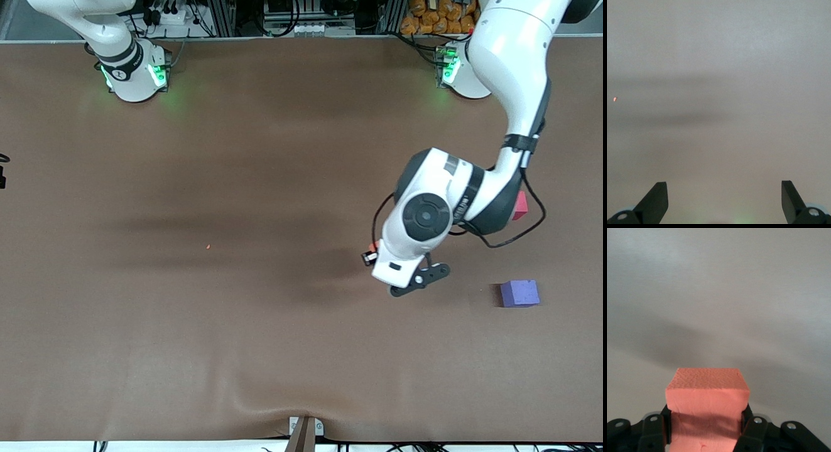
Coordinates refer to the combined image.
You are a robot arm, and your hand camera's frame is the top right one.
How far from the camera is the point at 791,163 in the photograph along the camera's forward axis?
2.033ft

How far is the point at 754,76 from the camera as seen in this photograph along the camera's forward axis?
54.4cm

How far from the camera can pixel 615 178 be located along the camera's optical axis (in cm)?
64.3

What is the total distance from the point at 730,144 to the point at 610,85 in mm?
377

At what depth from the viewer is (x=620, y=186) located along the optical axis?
0.652m

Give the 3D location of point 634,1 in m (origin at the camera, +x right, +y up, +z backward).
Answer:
(-0.207, 0.274, -0.501)

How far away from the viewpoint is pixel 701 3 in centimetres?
49.7

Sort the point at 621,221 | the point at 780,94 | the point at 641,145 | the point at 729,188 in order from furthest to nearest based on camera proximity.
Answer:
the point at 729,188
the point at 641,145
the point at 780,94
the point at 621,221

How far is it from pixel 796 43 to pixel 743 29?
0.148 m

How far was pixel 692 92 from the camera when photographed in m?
0.562

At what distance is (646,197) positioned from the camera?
0.129 meters

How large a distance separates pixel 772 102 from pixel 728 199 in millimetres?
367

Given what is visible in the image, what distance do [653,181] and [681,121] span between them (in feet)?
0.750

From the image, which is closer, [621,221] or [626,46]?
[621,221]

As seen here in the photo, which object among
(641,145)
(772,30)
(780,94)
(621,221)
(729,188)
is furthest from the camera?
(729,188)

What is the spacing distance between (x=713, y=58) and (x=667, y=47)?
123mm

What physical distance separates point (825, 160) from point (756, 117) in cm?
28.2

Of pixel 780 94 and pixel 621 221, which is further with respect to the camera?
pixel 780 94

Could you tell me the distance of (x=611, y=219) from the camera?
4.18 inches

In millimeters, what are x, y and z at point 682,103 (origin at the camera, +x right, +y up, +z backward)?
(-104, 23, -571)

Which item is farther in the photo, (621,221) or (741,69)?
(741,69)

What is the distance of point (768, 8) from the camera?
0.494 m

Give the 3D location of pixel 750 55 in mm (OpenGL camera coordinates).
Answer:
(86, 155, -529)
